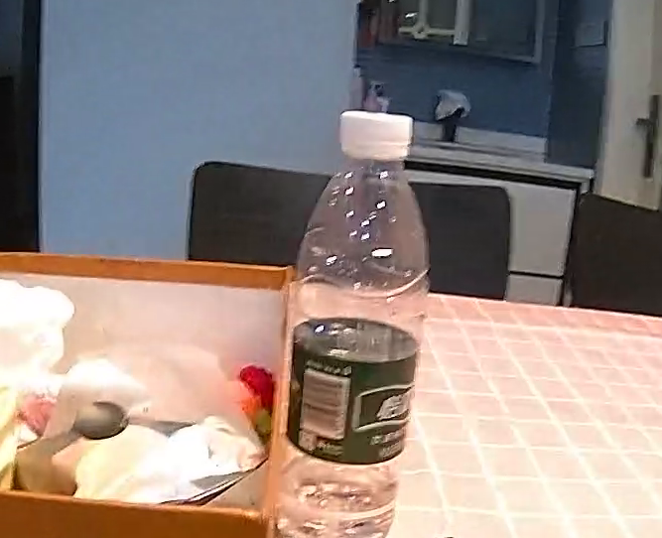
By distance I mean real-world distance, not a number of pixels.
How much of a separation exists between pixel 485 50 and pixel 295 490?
8.251 feet

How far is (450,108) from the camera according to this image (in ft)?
8.46

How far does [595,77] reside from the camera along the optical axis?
2.23 meters

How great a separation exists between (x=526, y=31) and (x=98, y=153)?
1.60 meters

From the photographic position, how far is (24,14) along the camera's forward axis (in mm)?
3750

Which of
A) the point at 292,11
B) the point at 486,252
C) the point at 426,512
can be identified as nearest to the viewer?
the point at 426,512

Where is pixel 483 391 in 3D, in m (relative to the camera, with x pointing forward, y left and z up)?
(0.591, -0.125, -0.097)

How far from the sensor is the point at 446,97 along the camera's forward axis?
8.490ft

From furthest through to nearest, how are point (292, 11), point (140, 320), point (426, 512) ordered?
point (292, 11)
point (140, 320)
point (426, 512)

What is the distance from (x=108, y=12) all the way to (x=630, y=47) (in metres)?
1.52

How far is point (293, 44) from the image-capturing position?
2.02m

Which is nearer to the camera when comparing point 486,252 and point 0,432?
point 0,432

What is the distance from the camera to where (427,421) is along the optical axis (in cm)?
52.7

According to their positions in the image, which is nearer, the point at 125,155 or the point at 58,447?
the point at 58,447

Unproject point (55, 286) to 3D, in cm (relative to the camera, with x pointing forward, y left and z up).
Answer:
(46.0, 17.9, -0.8)

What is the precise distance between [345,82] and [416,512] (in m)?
1.78

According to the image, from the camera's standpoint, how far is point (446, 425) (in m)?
0.52

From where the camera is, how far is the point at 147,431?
0.892ft

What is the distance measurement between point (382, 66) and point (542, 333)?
199.8 cm

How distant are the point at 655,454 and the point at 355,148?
1.155ft

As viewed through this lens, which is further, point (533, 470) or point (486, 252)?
point (486, 252)

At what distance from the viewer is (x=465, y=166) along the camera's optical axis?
2193 mm

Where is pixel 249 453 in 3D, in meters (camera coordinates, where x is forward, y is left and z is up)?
(0.271, 0.030, -0.069)
